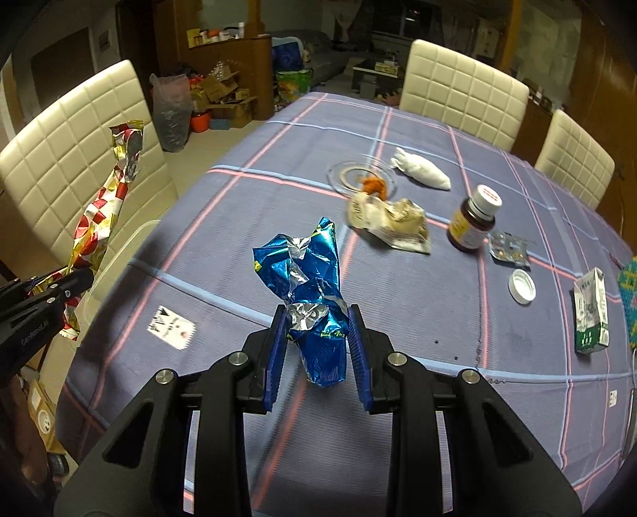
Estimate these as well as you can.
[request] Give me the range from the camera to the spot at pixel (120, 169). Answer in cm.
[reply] Around 14.6 cm.
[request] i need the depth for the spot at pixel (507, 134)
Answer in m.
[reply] 0.526 m, roughly.
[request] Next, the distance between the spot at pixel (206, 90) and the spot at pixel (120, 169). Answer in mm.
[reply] About 2243 mm, straight-line.
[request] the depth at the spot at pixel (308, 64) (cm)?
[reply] Maybe 243.1 cm.
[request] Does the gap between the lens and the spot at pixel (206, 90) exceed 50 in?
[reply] yes
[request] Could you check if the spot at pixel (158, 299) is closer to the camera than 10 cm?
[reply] no
